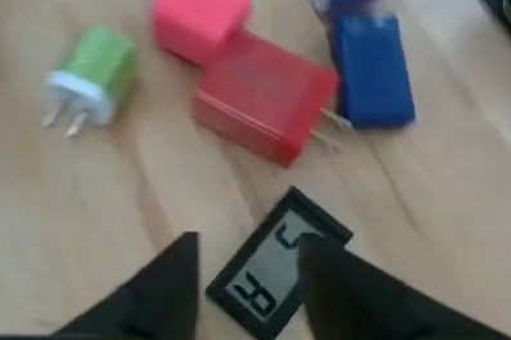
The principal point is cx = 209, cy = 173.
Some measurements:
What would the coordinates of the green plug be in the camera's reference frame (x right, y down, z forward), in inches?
-2.1, -1.8, 7.6
